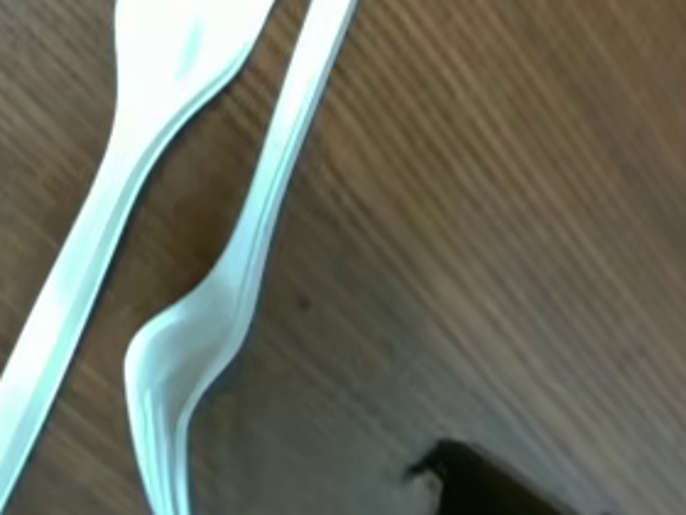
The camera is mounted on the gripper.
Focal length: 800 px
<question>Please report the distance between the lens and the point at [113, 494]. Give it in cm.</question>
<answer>16.4 centimetres</answer>
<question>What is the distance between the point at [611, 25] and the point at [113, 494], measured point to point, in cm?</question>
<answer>13.8 centimetres</answer>
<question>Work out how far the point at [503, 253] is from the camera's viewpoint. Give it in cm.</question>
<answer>17.5 centimetres</answer>
